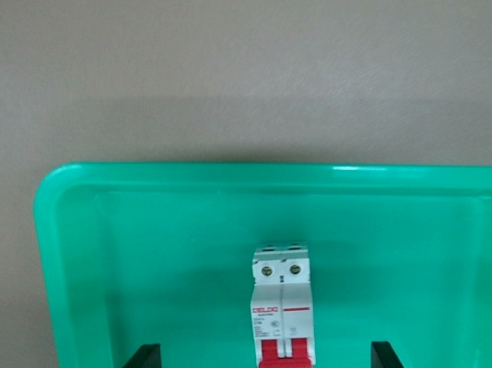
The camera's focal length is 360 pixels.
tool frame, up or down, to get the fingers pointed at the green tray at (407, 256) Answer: up
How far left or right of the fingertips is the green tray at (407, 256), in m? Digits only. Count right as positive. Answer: +0.099
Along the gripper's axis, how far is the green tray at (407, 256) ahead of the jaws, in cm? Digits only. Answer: 10.3
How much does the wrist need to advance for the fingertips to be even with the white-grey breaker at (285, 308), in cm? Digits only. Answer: 4.8
